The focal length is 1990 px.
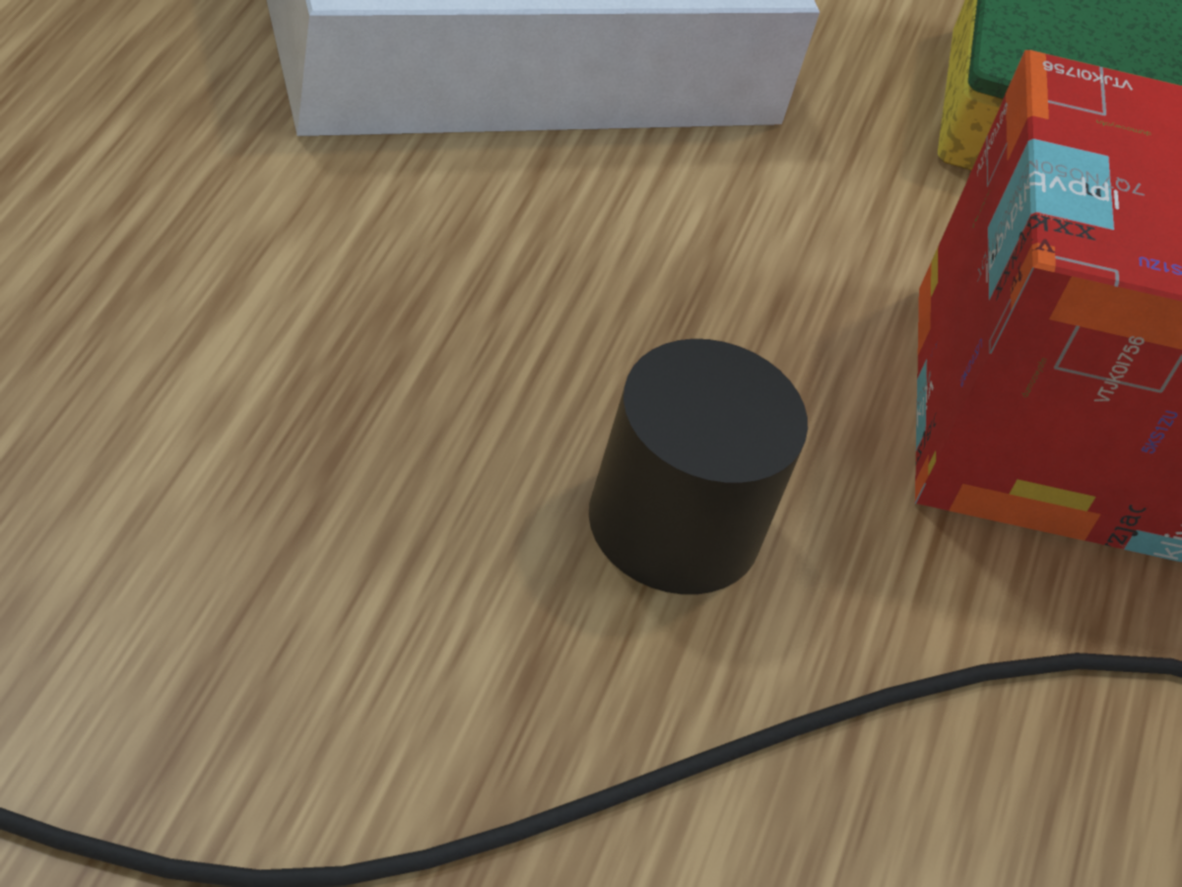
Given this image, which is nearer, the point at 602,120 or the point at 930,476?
the point at 930,476

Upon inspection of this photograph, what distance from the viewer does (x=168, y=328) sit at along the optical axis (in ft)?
1.388

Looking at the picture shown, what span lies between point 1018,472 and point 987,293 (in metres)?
0.040

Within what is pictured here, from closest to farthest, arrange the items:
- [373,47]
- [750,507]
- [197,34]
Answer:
[750,507] < [373,47] < [197,34]

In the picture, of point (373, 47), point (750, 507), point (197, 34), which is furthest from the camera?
point (197, 34)

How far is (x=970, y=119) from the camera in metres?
0.494

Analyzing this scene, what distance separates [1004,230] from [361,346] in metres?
0.138

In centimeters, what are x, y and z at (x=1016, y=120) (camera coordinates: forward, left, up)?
(41.5, -8.8, 6.7)

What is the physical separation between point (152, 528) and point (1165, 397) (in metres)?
0.202

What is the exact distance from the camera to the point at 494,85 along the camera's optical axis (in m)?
0.471

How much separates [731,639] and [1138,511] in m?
0.095

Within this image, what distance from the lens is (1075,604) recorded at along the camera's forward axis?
421 mm

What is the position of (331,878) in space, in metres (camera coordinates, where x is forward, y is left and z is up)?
(0.345, 0.045, -0.075)

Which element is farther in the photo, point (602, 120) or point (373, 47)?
point (602, 120)

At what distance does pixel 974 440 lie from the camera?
413mm

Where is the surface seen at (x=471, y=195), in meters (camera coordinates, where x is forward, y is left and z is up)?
(0.467, 0.028, 0.058)

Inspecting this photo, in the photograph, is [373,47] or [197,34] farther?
[197,34]

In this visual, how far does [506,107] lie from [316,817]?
0.633 feet

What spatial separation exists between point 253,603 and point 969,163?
22.5 cm

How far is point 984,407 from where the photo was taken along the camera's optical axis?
0.406m

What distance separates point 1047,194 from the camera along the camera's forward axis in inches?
15.33

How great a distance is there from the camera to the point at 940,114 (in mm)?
521

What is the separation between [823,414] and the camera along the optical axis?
0.443 m
